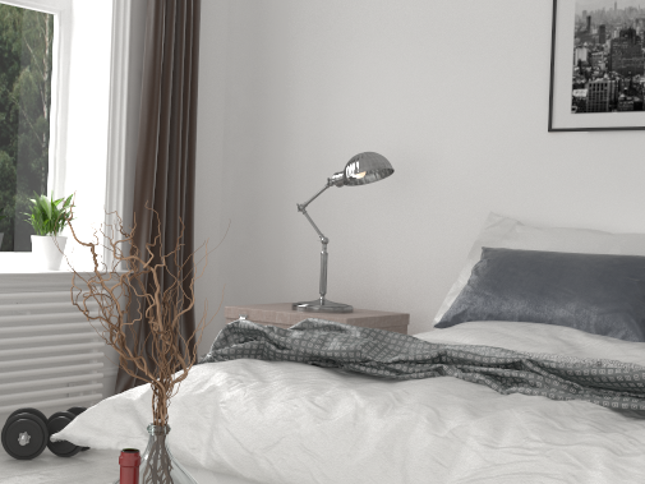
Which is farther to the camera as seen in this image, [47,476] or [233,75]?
[233,75]

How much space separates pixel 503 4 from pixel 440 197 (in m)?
0.90

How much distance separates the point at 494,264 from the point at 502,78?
39.4 inches

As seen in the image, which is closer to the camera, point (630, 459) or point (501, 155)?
point (630, 459)

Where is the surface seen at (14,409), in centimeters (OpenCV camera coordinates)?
(-130, 71, 471)

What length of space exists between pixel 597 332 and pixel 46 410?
7.88 feet

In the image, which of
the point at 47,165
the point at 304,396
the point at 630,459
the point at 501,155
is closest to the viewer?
the point at 630,459

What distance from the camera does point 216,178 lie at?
5.94m

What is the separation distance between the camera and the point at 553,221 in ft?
16.2

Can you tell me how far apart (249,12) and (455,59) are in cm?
124

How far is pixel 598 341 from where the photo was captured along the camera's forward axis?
4.00 meters

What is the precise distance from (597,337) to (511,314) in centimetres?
37

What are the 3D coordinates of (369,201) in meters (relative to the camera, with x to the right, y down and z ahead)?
(0.22, -0.20, 5.46)

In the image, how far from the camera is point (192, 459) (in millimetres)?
2990

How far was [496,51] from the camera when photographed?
5.10m

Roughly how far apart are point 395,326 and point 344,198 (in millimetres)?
813

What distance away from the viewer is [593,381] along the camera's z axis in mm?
2935

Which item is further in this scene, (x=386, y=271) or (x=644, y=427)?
(x=386, y=271)

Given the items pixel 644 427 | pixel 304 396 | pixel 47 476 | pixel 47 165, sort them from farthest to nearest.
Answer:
pixel 47 165 > pixel 47 476 > pixel 304 396 > pixel 644 427

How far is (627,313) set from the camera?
4088mm

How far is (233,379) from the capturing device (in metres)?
3.09

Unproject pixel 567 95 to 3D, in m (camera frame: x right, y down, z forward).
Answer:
(1.03, -0.62, 4.91)

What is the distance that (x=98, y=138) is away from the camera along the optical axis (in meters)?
5.33
